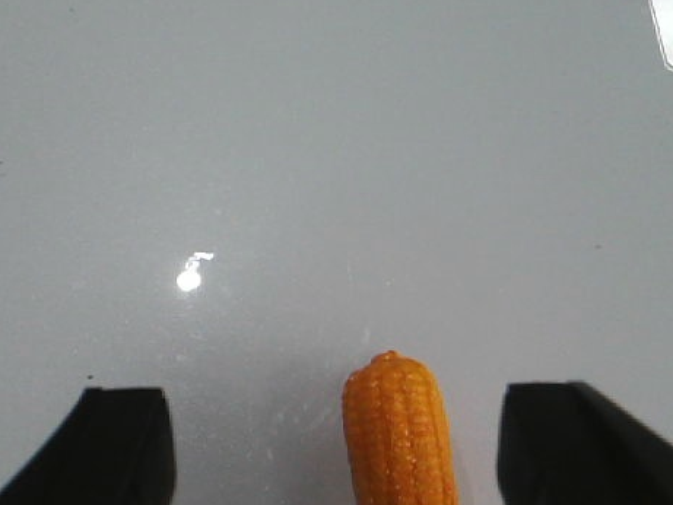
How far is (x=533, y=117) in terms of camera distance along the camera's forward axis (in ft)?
1.425

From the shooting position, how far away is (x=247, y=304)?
37.5 cm

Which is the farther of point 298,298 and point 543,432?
point 298,298

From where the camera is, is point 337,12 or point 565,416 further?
point 337,12

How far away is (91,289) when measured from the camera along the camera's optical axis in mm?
383

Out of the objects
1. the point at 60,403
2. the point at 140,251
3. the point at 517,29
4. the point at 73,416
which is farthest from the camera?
the point at 517,29

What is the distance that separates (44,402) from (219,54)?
0.807 feet

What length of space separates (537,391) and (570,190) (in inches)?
12.40

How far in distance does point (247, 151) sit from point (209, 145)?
2.4cm

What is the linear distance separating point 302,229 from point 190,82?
5.40 inches

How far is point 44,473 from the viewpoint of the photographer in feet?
0.298

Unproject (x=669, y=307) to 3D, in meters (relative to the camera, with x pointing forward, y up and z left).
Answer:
(0.367, -0.027, -0.166)

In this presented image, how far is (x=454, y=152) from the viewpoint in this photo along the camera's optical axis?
0.422m

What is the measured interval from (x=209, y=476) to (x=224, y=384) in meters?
0.044

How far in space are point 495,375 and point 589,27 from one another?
25.5 centimetres

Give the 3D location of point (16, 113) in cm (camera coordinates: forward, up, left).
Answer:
(45.2, 8.8, 20.2)

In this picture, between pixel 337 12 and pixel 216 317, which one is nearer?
pixel 216 317

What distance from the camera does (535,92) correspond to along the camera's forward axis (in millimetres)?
445

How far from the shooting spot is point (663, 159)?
1.361ft

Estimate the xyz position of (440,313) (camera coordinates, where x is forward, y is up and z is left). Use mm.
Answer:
(369, -31, -53)

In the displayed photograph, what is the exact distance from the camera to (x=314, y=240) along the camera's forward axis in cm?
39.5

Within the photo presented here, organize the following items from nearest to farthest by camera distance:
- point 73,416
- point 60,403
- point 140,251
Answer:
point 73,416, point 60,403, point 140,251

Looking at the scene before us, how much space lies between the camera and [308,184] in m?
0.414
